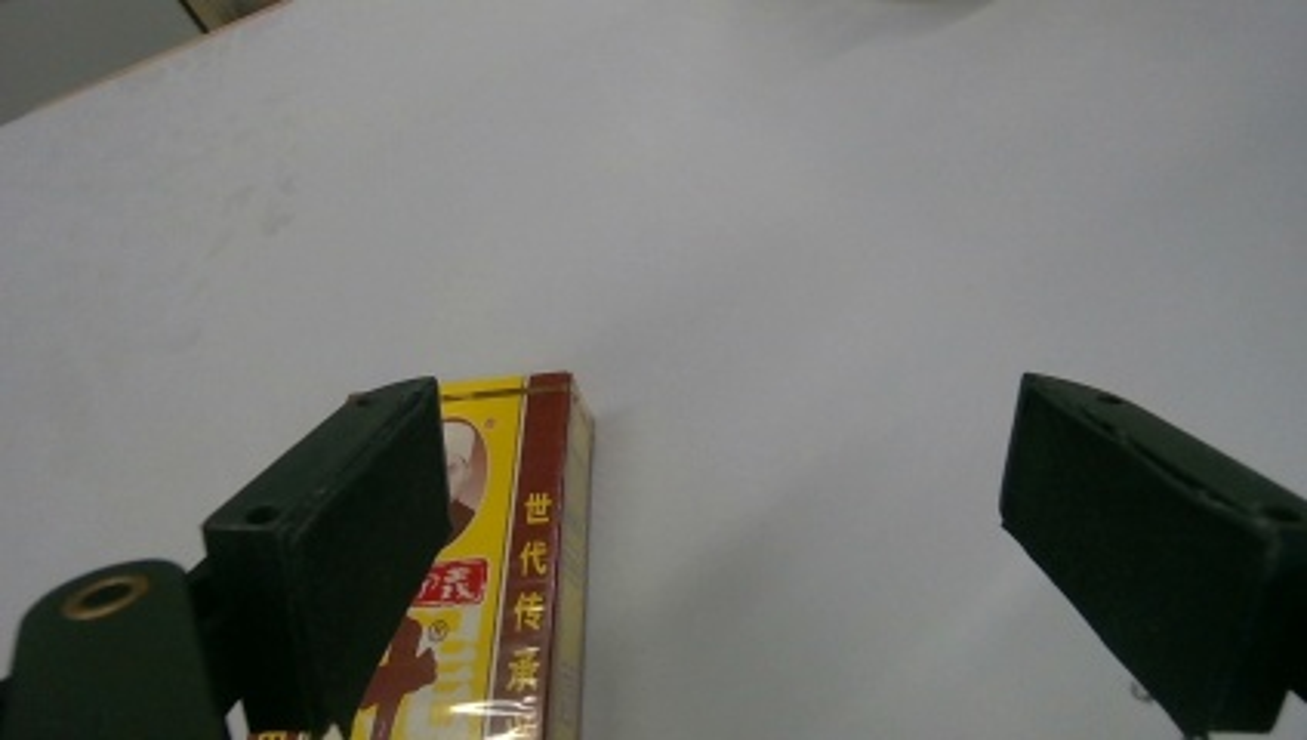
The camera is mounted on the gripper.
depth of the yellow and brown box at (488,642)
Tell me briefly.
12.9 cm.
